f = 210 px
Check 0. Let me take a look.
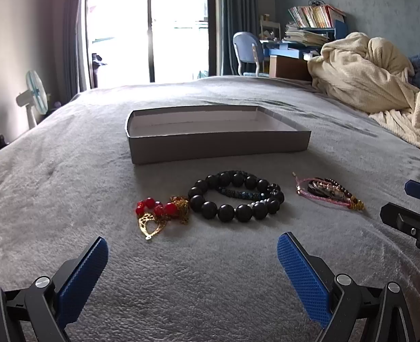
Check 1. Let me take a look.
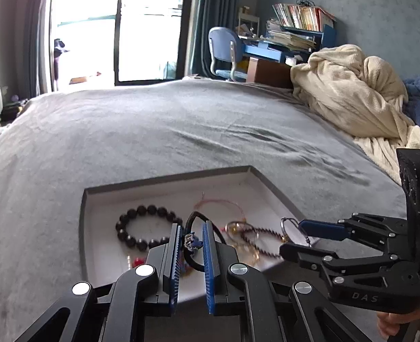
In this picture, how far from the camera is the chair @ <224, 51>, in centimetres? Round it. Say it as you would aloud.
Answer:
One hundred thirty-three centimetres.
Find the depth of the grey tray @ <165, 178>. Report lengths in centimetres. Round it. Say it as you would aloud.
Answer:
Thirty-two centimetres.
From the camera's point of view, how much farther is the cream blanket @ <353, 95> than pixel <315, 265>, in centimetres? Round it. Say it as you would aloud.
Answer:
Sixty-three centimetres.
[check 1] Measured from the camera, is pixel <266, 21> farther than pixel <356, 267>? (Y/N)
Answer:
Y.
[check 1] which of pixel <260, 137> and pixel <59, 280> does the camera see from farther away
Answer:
Pixel <260, 137>.
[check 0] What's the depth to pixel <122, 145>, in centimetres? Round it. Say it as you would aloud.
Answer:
Thirty-three centimetres.
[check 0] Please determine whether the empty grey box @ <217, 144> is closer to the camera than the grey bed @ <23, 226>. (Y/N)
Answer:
N.
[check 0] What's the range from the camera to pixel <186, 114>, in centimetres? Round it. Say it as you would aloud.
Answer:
Forty-three centimetres.
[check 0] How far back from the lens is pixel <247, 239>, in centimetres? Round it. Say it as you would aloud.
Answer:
Fifteen centimetres.
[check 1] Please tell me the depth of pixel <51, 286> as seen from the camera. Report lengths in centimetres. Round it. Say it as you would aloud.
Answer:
Sixteen centimetres.
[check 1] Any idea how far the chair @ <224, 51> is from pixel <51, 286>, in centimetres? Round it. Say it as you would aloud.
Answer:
One hundred fifty-five centimetres.
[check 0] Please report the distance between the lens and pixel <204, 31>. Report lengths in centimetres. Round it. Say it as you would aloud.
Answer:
Two hundred thirty-one centimetres.
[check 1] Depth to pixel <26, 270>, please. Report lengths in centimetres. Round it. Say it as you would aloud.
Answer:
Sixteen centimetres.
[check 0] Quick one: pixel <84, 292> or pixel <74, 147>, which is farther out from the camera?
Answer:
Pixel <74, 147>.
